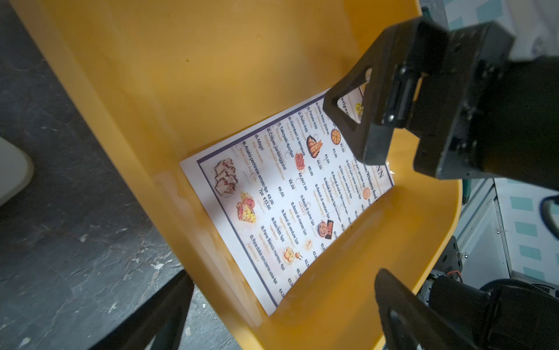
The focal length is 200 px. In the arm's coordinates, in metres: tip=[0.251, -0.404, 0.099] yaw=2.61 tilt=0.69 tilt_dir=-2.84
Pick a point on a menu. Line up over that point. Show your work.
Menu: at (282, 184)
Where the gripper would land: (236, 237)
Offset right in the picture ≈ 0.043 m
Offset up in the picture ≈ 0.041 m
Picture right, in the arm's axes = (cos(yaw), sin(yaw)) = (cos(2.61), sin(2.61)) = (-0.862, 0.507)
Picture up, in the arm's axes = (-sin(yaw), cos(yaw)) = (-0.507, -0.862)
Move = offset right × picture right + offset up × picture up = 0.043 × (-0.862, 0.507) + 0.041 × (-0.507, -0.862) = (-0.058, -0.014) m
Goal = tip + move = (0.251, -0.404) + (-0.058, -0.014) = (0.193, -0.418) m
Distance to move = √((-0.058)² + (-0.014)²) = 0.060 m
Lined up to begin with (within 0.02 m)? 0.060 ≥ 0.02, so no
